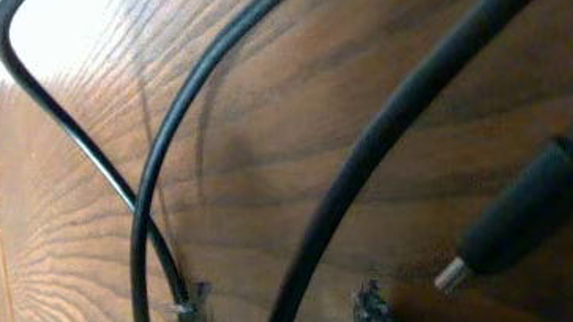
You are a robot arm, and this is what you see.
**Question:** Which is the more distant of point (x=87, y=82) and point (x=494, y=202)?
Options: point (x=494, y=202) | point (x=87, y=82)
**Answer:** point (x=87, y=82)

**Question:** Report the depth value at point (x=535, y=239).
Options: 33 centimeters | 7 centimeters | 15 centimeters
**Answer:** 7 centimeters

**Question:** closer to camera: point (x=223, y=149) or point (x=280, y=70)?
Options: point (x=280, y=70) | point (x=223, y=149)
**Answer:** point (x=280, y=70)

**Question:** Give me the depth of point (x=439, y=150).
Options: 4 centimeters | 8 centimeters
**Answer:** 8 centimeters

